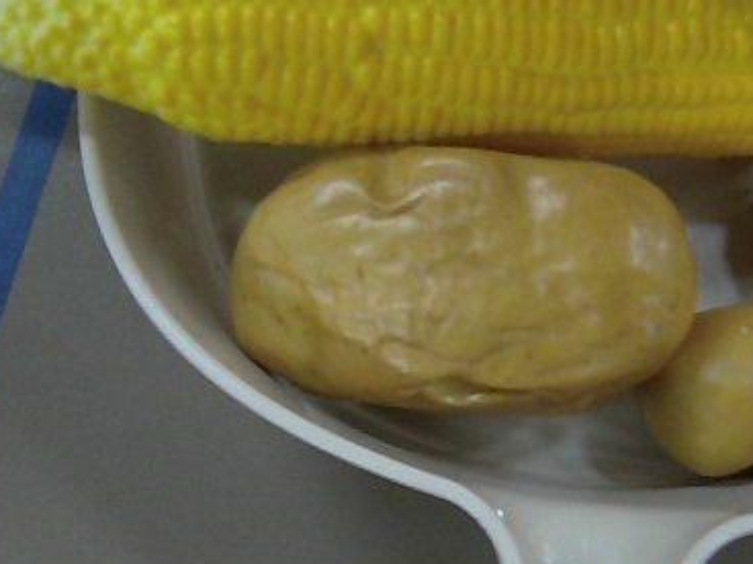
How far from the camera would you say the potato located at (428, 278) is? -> ~17.7 centimeters.
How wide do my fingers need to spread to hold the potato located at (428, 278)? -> ~5.0 centimeters.
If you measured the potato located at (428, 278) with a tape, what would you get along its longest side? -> ~9.1 centimeters.
